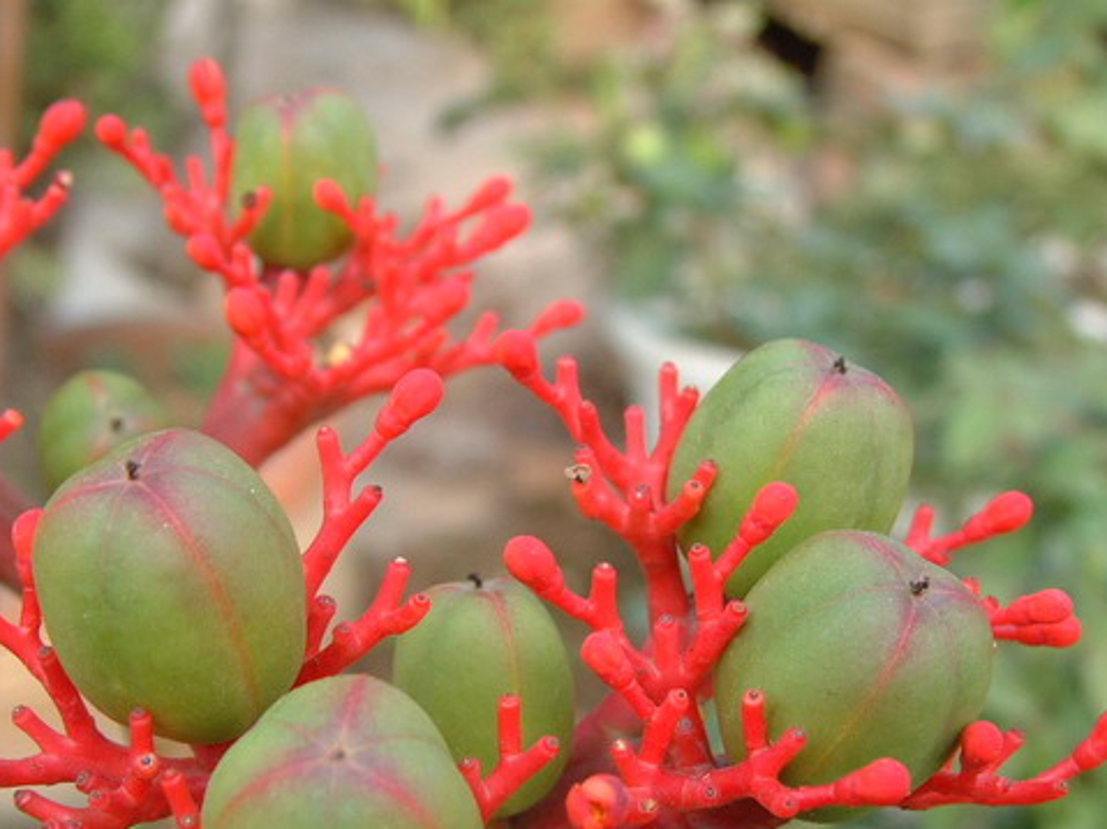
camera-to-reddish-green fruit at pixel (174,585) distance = 7 in
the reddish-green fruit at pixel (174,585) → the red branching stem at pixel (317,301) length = 2 in
